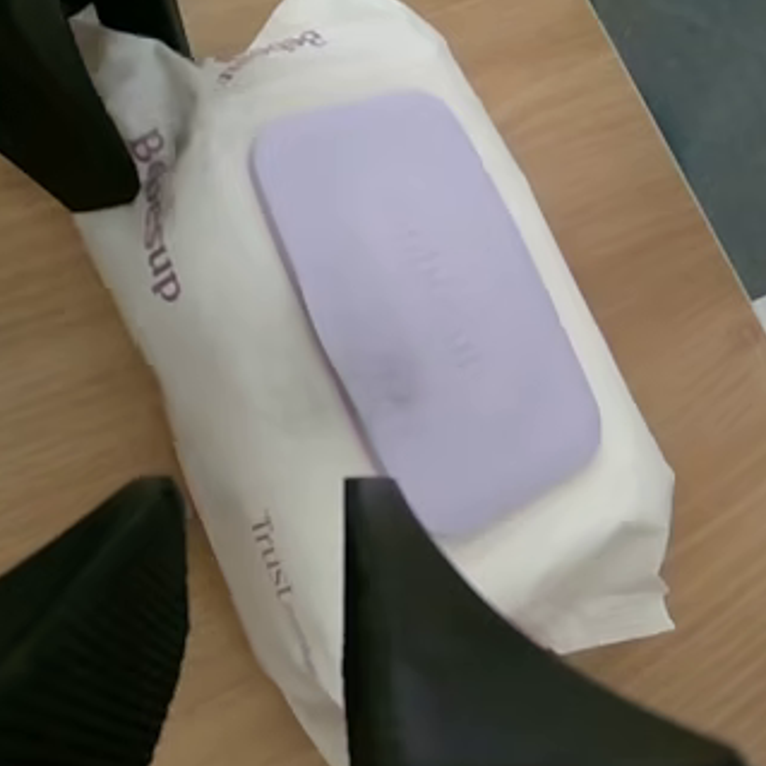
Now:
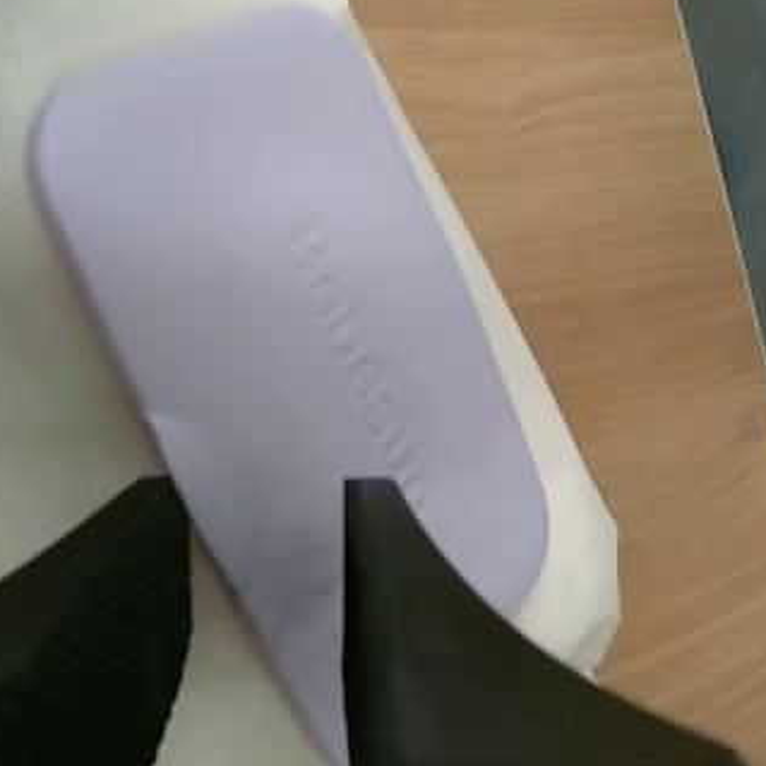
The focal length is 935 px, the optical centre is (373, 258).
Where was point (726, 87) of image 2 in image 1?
[653, 76]
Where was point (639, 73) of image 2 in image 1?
[581, 82]
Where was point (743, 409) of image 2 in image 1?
[729, 327]
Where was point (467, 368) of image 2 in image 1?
[500, 321]
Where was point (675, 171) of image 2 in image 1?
[629, 152]
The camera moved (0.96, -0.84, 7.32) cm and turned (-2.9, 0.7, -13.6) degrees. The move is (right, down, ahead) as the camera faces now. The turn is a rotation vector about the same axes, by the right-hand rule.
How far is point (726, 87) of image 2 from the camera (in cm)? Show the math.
Same point in image 1: (653, 76)
Lens distortion: small
With the camera's turn undone = (653, 76) rotated by (2.9, -0.7, 13.6) degrees = (684, 98)
Shift in x = 684 - 726 = -42 px
Pixels from centre = 684 - 373 = 311 px
Depth = (focal length * move right - pixels from centre * move ahead) / shift = (935 * 0.96 - 311 * 7.32) / (-42) = (897.6 - 2276.52) / (-42) = -1378.92 / (-42) = 32.8 cm
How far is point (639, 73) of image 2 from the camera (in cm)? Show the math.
Same point in image 1: (581, 82)
Lens distortion: small
With the camera's turn undone = (581, 82) rotated by (2.9, -0.7, 13.6) degrees = (612, 87)
Shift in x = 612 - 639 = -27 px
Pixels from centre = 612 - 373 = 239 px
Depth = (focal length * move right - pixels from centre * move ahead) / shift = (935 * 0.96 - 239 * 7.32) / (-27) = (897.6 - 1749.48) / (-27) = -851.88 / (-27) = 31.6 cm
